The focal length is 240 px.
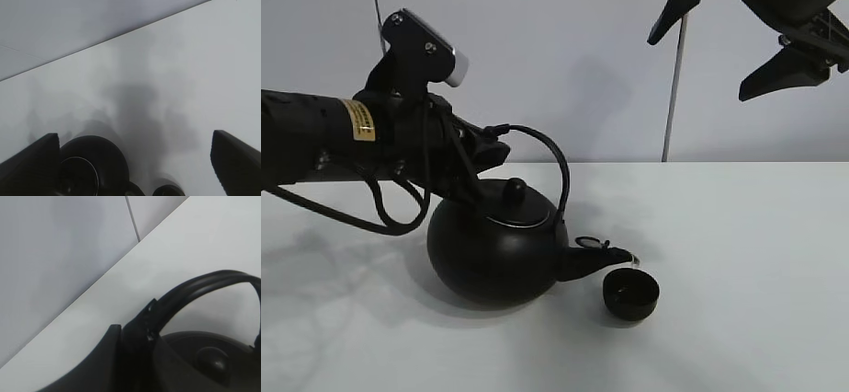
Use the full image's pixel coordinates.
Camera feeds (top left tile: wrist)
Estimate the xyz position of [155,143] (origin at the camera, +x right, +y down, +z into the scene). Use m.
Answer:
(0.041, 0.069, 0.385)

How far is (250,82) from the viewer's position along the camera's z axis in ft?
1.10

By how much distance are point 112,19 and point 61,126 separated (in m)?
0.23

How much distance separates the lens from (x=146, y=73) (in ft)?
1.35

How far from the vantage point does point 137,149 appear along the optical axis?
398 millimetres

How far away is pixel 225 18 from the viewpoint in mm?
368

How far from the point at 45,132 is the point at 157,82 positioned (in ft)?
0.83

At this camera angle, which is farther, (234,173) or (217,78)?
(217,78)

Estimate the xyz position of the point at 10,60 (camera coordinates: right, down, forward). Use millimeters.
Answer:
(-227, -75, 475)

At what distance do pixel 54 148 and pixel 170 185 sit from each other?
28.4 cm

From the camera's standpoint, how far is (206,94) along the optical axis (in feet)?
1.18

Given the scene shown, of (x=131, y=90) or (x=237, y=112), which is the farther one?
(x=131, y=90)

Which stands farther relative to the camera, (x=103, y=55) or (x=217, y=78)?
(x=103, y=55)

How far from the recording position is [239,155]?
0.09 meters

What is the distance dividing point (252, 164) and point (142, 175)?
31.7cm

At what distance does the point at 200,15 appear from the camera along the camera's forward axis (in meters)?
0.39

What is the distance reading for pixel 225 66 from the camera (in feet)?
1.16

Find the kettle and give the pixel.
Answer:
(91, 163)
